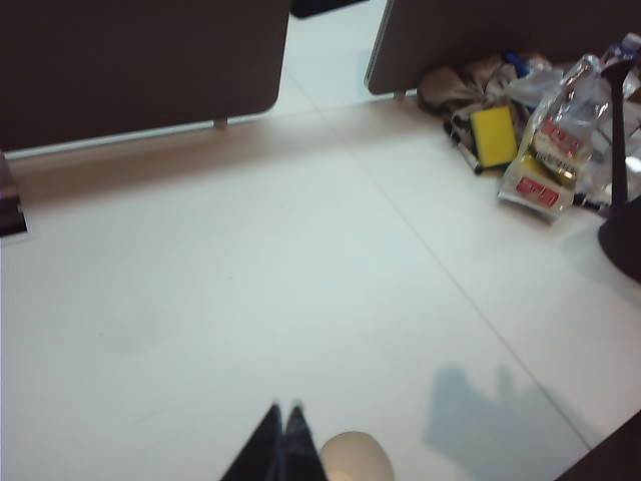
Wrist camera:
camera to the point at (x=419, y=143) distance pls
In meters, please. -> 0.905 m
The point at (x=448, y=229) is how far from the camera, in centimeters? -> 76.5 cm
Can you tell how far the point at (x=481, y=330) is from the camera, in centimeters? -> 64.7 cm
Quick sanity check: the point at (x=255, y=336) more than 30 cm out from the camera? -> Yep
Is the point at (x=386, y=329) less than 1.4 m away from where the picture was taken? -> Yep
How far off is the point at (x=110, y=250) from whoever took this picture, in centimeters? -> 60.3 cm
